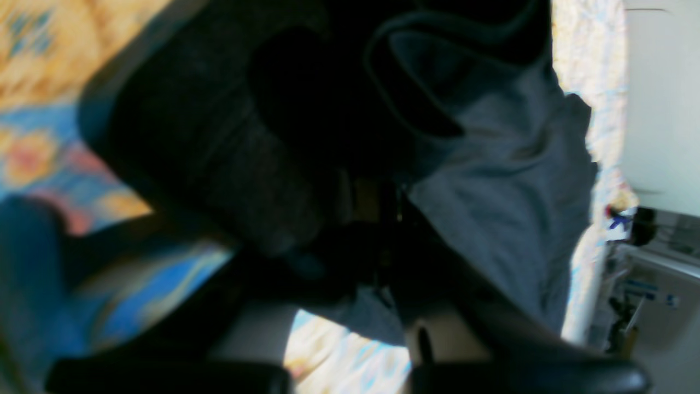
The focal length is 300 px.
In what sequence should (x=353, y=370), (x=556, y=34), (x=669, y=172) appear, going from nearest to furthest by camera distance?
(x=353, y=370) → (x=556, y=34) → (x=669, y=172)

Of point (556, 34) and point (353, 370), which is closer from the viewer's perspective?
point (353, 370)

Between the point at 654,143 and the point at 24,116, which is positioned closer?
the point at 24,116

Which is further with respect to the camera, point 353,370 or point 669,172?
point 669,172

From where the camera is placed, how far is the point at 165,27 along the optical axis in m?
0.07

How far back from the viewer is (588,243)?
64.5 cm

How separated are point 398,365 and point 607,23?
0.55m

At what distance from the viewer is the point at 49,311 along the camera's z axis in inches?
2.79

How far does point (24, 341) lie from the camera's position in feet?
0.22

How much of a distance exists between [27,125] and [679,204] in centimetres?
116.7

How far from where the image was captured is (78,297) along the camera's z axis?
0.07 m

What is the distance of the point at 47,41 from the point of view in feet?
0.21

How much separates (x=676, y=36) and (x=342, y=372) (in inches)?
31.27

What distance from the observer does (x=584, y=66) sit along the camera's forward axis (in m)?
0.38

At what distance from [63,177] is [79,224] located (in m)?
0.01

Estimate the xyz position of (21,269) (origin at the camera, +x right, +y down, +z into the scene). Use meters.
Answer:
(-0.076, 0.016, 0.066)

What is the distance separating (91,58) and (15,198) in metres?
0.04

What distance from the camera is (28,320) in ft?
0.22

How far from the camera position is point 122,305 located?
80 mm

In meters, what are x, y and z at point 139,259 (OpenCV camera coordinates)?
(-0.057, 0.016, 0.078)

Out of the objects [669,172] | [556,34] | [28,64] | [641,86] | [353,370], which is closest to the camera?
[28,64]

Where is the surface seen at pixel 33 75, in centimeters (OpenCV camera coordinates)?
(-6.9, -2.7, 6.2)

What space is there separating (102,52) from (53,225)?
4.3 centimetres
